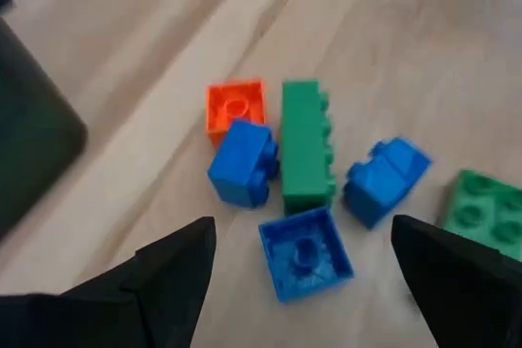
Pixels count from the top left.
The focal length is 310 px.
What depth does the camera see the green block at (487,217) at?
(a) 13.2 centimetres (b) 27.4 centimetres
(a) 13.2 centimetres
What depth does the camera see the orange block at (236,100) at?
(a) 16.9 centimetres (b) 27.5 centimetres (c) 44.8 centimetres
(a) 16.9 centimetres
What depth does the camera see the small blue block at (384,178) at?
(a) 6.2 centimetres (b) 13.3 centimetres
(b) 13.3 centimetres
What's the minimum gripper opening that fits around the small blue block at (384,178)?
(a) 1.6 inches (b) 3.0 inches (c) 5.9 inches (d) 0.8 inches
(d) 0.8 inches
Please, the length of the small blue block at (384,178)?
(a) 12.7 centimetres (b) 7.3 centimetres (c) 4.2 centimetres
(c) 4.2 centimetres
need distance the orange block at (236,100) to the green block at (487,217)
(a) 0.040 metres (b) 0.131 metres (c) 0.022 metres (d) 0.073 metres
(b) 0.131 metres
